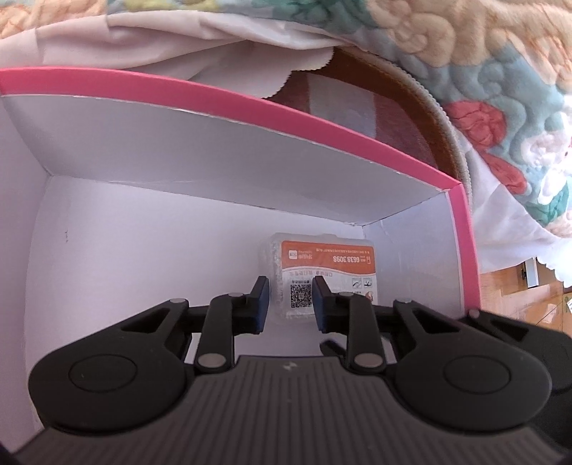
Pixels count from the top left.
**Question:** Which is the far one, the spot at (466, 337) or the spot at (368, 93)?
**Answer:** spot at (368, 93)

**Question:** Which is closest to the camera between the spot at (195, 238) and the spot at (199, 166)?
**Answer:** spot at (199, 166)

**Question:** What is the direct line distance between the spot at (199, 166) and the spot at (466, 337) in centimeters?
**Answer:** 14.6

**Question:** Using depth, how far is the spot at (345, 66) from the spot at (231, 176) in centimeters?
**Answer:** 10.7

**Question:** Where along the depth axis is the spot at (231, 176), counting from the camera in centimeters?
**Answer:** 15.5

**Question:** Distance of the spot at (345, 66) from the lens in centimeters?
**Answer:** 15.7

